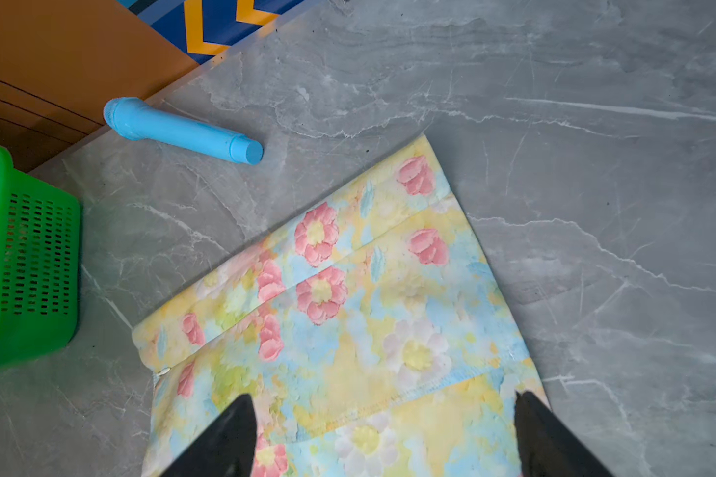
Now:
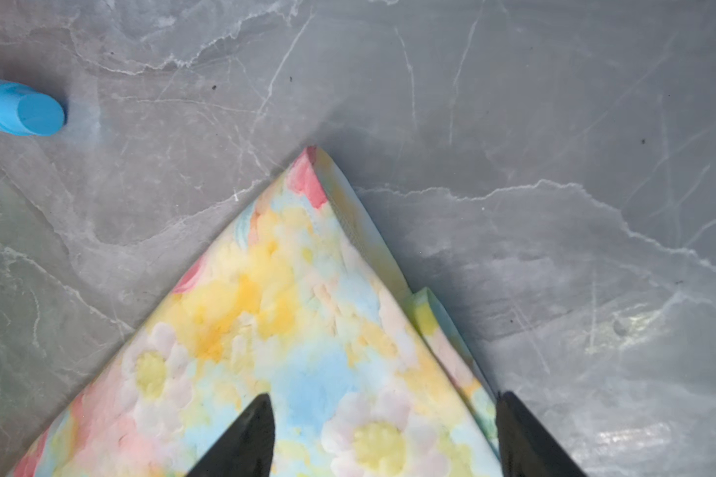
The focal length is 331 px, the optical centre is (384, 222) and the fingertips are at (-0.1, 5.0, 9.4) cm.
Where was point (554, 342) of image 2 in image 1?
[560, 306]
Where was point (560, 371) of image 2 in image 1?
[563, 323]
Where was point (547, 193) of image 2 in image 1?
[558, 225]
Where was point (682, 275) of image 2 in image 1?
[627, 272]
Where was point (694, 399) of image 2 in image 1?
[635, 340]
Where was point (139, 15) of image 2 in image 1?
[324, 107]
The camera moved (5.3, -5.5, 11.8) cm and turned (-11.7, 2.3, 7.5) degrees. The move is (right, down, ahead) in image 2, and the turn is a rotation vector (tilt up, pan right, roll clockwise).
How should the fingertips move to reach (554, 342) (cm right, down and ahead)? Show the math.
In image 1: (560, 306)
Lens distortion: small
With the camera's turn undone = (560, 306) rotated by (11.7, -2.3, -7.5) degrees = (544, 214)
Parallax in y = 214 − 342 = -128 px
Pixels from centre = 214 − 222 = -8 px
Depth = (focal length × move down − pixels from centre × move ahead) ÷ parallax = (331 × (-5.5) − (-8) × 11.8) ÷ (-128) = (-1820.5 − (-94.4)) ÷ (-128) = -1726.1 ÷ (-128) = 13.5 cm
Right of the camera ≈ 6.9 cm
Down from the camera ≈ 4.6 cm
From the fingertips = (right, down, depth) − fingertips = (6.9, 4.6, 13.5) − (-0.1, 5.0, 9.4) = (7.0, -0.4, 4.1) cm
Between the fingers? no
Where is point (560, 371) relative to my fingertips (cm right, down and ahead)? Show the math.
In image 1: (563, 323)
Lens distortion: small
With the camera's turn undone = (563, 323) rotated by (11.7, -2.3, -7.5) degrees = (547, 230)
Parallax in y = 230 − 371 = -141 px
Pixels from centre = 230 − 222 = 8 px
Depth = (focal length × move down − pixels from centre × move ahead) ÷ parallax = (331 × (-5.5) − 8 × 11.8) ÷ (-141) = (-1820.5 − 94.4) ÷ (-141) = -1914.9 ÷ (-141) = 13.6 cm
Right of the camera ≈ 7.3 cm
Down from the camera ≈ 5.7 cm
From the fingertips = (right, down, depth) − fingertips = (7.3, 5.7, 13.6) − (-0.1, 5.0, 9.4) = (7.4, 0.7, 4.2) cm
Between the fingers? no
